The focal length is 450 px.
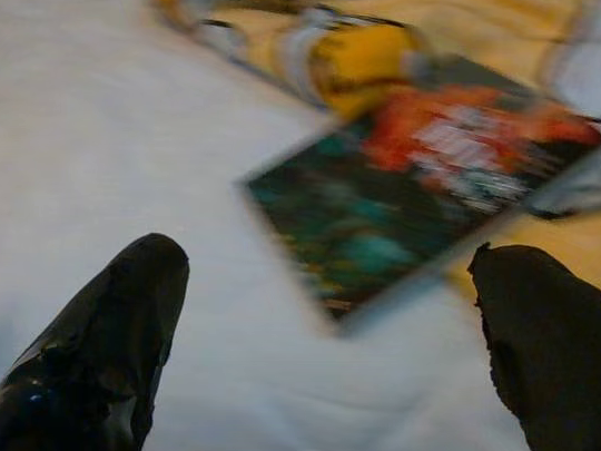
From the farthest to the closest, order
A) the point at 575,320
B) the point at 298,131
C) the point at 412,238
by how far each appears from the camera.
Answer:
the point at 298,131, the point at 412,238, the point at 575,320

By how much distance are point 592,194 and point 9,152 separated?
45.8 cm

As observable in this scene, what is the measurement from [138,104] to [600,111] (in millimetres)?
379

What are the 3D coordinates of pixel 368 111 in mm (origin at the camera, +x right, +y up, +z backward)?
(50, 83, -328)

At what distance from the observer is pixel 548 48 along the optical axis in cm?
33.4

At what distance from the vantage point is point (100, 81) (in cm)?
46.5

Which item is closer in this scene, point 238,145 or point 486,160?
point 486,160

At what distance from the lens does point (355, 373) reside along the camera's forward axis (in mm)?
242

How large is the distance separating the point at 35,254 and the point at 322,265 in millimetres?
208

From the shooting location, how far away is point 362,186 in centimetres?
29.5

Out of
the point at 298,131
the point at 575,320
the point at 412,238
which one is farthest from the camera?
the point at 298,131

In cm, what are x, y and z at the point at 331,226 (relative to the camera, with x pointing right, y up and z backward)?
(1.9, -0.1, -28.4)

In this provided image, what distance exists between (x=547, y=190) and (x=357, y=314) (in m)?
0.129

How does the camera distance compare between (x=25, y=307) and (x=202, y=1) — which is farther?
(x=202, y=1)

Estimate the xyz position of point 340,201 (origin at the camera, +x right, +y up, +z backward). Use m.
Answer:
(0.026, 0.016, -0.293)

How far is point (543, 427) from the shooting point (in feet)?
0.242

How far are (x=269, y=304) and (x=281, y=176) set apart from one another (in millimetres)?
97

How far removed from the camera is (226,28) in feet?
1.385

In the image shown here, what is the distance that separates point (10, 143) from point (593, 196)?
0.467m

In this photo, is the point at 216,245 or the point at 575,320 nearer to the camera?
the point at 575,320

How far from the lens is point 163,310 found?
0.084 meters

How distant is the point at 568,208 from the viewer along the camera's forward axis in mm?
249

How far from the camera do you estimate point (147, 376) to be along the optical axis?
7.4cm
